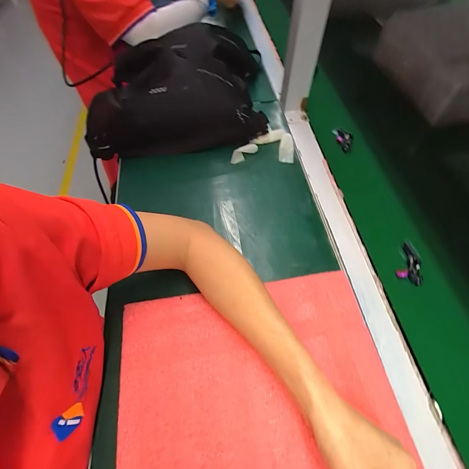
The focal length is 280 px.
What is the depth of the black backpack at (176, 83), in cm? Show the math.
Opposite edges: (86, 118), (267, 119)
Actual size ≈ 32.6 cm
Size in pixels = sqrt((267 - 86)^2 + (119 - 118)^2) = 181 px
Depth = focal length * actual size / size in pixels = 280 * 32.6 / 181 = 50.4 cm
